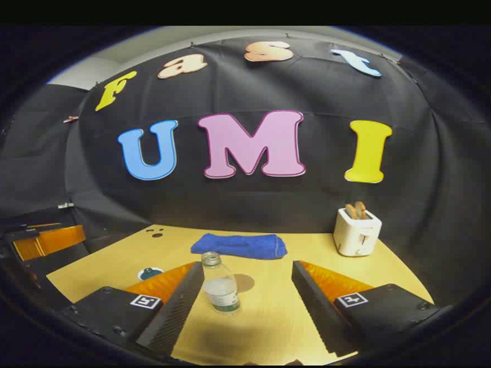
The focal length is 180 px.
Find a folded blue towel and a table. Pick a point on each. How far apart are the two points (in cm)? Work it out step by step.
Folded blue towel: pixel (239, 246), depth ≈ 63.2 cm
Table: pixel (279, 323), depth ≈ 27.9 cm
Gap in the image plane ≈ 14.0 cm
Depth gap = 63.2 - 27.9 = 35.3 cm
Total distance = √(gap in the image plane² + depth gap²) = √(14.0² + 35.3²) = 38.0 cm
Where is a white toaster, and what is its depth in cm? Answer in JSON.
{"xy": [357, 232], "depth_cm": 45.9}
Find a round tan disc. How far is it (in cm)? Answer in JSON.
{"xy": [244, 282], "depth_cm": 44.2}
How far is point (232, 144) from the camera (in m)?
0.609
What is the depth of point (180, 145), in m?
0.625
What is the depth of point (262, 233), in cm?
75.3
